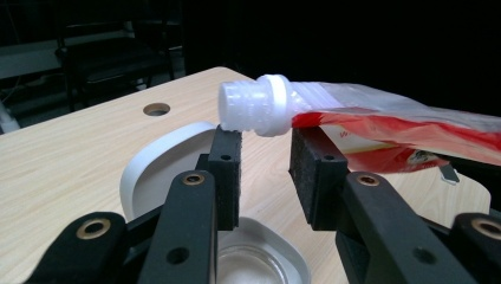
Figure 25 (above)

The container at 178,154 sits 0.15 m from the camera.
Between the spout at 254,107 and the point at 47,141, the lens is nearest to the spout at 254,107.
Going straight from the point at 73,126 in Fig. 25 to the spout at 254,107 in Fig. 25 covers 0.44 m.
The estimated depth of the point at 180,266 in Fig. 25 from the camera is 0.05 m.
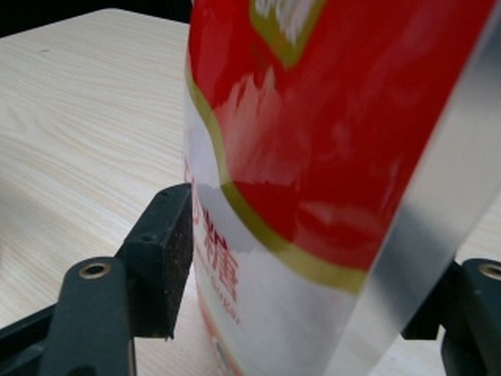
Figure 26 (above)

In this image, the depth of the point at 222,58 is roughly 0.08 m.
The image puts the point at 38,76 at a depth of 0.43 m.
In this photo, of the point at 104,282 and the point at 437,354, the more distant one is the point at 437,354.
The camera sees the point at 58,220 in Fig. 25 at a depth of 0.29 m.
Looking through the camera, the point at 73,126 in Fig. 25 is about 0.42 m away.
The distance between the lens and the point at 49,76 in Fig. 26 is 0.44 m.
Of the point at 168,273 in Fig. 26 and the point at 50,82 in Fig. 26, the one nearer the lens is the point at 168,273 in Fig. 26.
